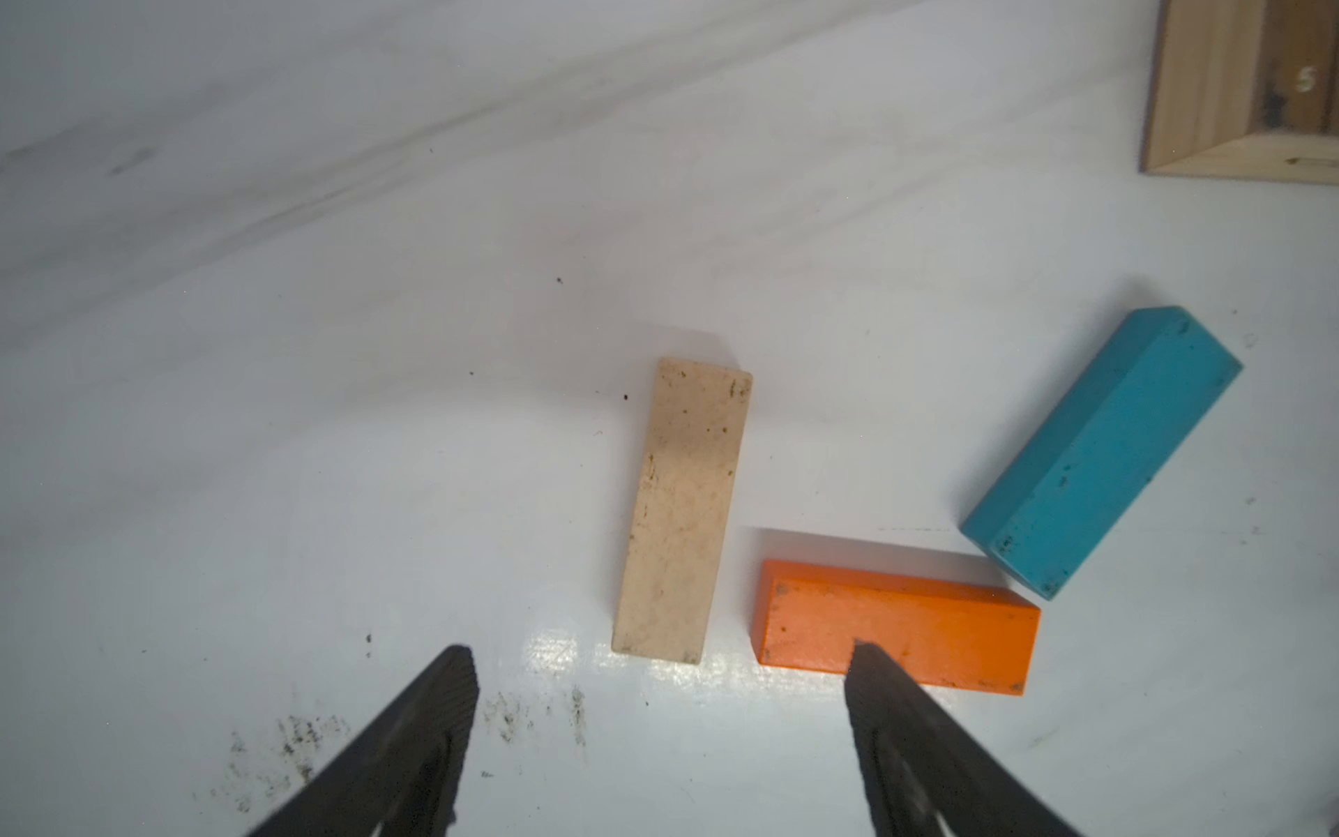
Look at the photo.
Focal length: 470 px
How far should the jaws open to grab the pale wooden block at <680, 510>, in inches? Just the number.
1.1
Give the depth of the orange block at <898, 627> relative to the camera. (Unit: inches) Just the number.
5.9
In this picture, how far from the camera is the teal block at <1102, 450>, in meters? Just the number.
0.146
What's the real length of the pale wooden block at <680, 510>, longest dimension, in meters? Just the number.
0.088
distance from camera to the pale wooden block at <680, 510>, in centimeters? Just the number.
14.4
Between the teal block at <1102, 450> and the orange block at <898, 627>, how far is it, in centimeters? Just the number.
8.2
